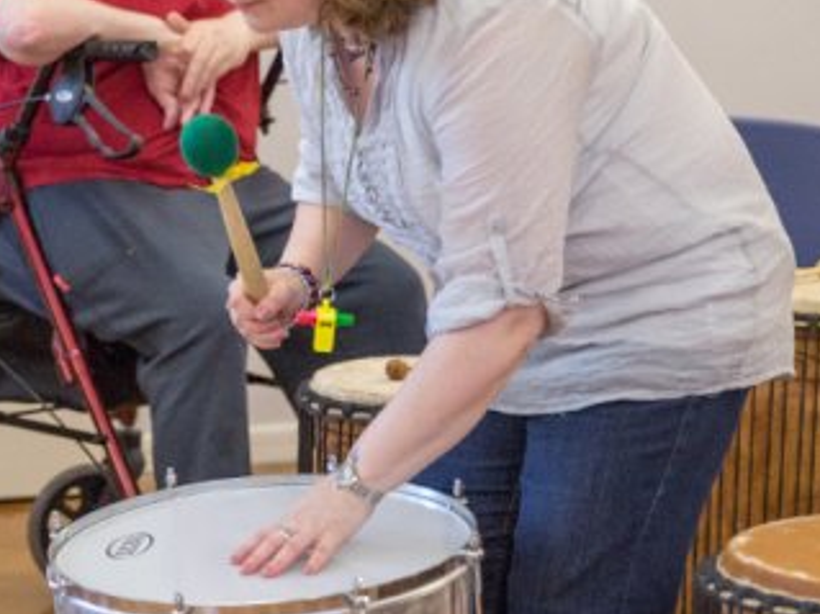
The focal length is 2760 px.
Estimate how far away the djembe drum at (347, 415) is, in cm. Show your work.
Endpoints: (395, 356), (303, 474)
Actual size ≈ 18.0 cm
Size in the image = √((395 - 303)² + (474 - 356)²) = 150 px
Distance = focal length · actual size / size in the image = 2760 · 18.0 / 150 = 331.2 cm
